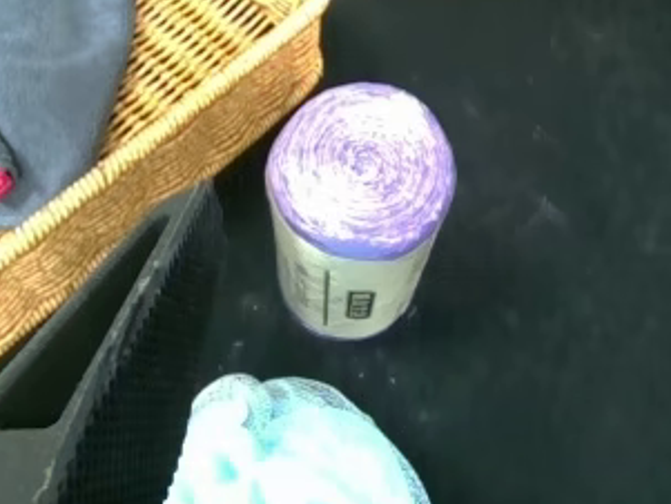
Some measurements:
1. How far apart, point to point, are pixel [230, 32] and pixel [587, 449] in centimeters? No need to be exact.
27
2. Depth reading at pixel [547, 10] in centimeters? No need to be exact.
41
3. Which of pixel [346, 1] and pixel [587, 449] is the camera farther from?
pixel [346, 1]
